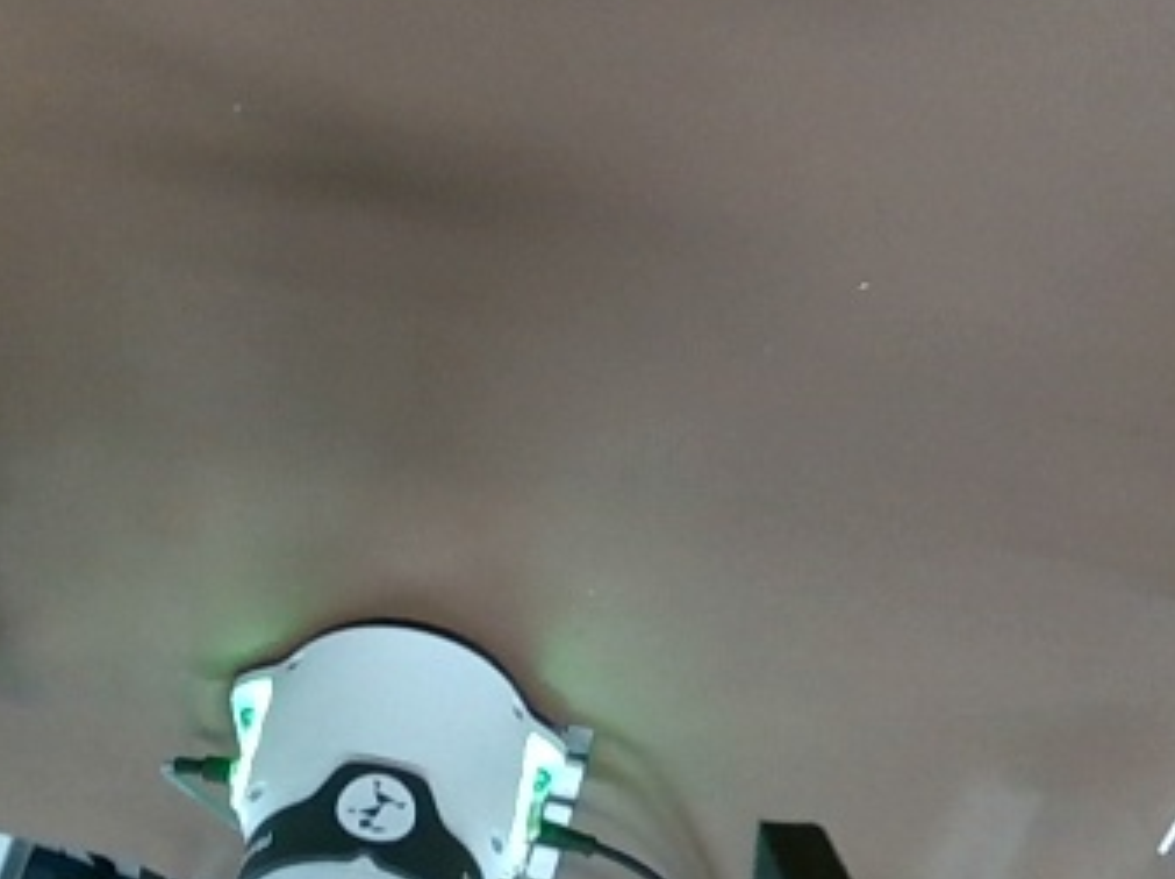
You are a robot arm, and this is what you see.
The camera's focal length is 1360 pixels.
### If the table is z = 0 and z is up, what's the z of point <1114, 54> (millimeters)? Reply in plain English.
Point <1114, 54> is 0 mm above the table.

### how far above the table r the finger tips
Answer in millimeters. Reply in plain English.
To bring its tips level with the table, the hand must descend 421 mm.

